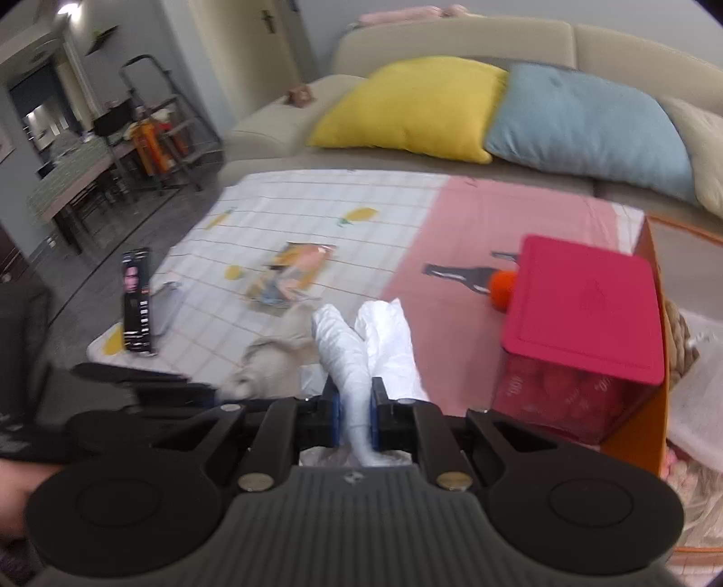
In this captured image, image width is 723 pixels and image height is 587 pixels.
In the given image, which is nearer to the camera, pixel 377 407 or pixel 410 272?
pixel 377 407

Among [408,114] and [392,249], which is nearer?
[392,249]

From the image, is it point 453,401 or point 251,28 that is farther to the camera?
point 251,28

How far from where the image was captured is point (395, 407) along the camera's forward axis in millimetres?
102

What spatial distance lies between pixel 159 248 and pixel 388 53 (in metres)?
1.57

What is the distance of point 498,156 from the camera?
54.9 centimetres

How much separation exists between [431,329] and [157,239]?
198.1 centimetres

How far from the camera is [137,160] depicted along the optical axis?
2.45 m

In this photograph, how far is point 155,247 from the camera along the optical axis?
173.7cm

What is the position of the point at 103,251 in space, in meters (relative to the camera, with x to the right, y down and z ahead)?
(-1.909, -0.400, 2.018)

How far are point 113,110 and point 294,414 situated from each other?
307.2 cm

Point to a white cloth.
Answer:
(362, 343)

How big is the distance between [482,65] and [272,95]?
2.46 metres

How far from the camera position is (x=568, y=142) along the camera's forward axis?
1.489 ft

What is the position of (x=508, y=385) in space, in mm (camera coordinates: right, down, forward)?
(116, 62, 236)

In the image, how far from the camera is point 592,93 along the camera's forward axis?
47.1 centimetres

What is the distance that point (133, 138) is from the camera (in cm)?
208.8

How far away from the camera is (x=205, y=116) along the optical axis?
6.771ft

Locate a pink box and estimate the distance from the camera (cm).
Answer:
(583, 307), 19.9 cm
